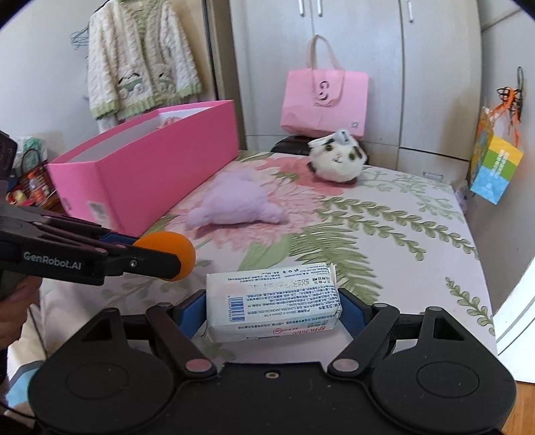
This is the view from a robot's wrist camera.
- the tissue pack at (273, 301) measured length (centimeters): 7.0
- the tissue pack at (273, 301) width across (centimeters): 3.7
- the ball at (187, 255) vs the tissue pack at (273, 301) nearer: tissue pack
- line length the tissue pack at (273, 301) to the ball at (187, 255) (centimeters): 9.1
